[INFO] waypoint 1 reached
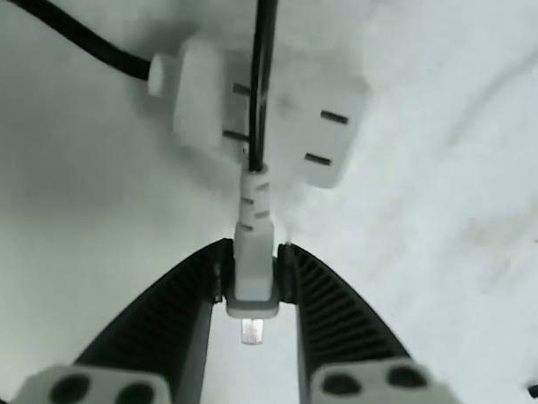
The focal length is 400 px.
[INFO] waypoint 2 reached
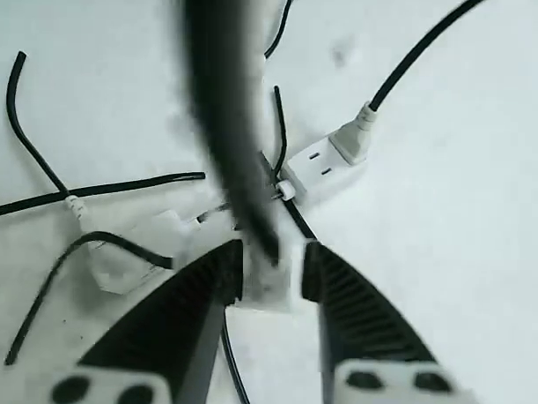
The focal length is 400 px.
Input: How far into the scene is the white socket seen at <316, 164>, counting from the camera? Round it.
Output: Its depth is about 23cm.
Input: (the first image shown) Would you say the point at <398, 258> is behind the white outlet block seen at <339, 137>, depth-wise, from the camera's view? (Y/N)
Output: Y
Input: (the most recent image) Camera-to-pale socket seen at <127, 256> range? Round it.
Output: I'd estimate 20cm.
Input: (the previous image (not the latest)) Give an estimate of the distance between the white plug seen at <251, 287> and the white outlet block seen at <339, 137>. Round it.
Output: I'd say 5cm.
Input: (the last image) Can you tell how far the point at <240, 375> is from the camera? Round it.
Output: 21cm from the camera.
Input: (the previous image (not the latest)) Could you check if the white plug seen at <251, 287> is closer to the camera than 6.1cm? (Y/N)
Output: N
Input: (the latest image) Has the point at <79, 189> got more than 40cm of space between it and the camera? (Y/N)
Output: N
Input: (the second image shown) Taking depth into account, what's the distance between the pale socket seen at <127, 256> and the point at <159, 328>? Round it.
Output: ~12cm
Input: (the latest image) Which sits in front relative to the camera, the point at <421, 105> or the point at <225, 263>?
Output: Closer: the point at <225, 263>
